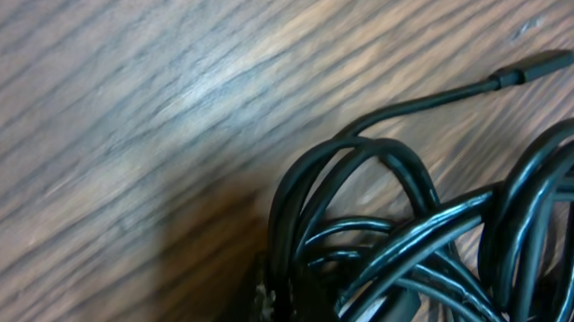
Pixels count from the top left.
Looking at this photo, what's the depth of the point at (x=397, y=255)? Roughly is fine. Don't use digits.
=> Ten centimetres
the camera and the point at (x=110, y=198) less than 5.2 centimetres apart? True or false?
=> False
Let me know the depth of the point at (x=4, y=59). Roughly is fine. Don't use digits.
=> Nine centimetres
